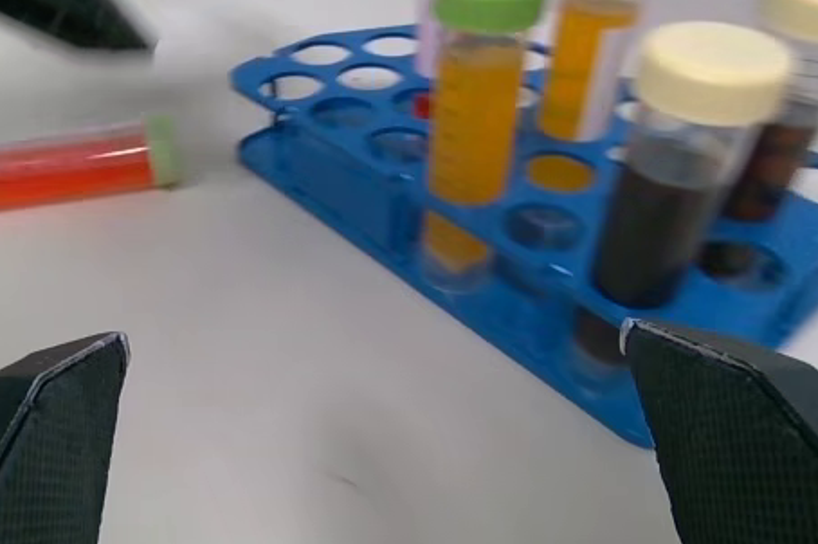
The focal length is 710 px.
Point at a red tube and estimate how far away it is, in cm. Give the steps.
Position in the image: (45, 168)
Opposite edges: (38, 141), (49, 203)
Size in pixels = sqrt((49 - 38)^2 + (203 - 141)^2) = 63 px
True size ≈ 2.8 cm
Distance from the camera = focal length * true size / size in pixels = 710 * 2.8 / 63 = 31.6 cm
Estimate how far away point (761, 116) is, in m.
0.171
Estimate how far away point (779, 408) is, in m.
0.068
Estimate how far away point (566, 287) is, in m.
0.224
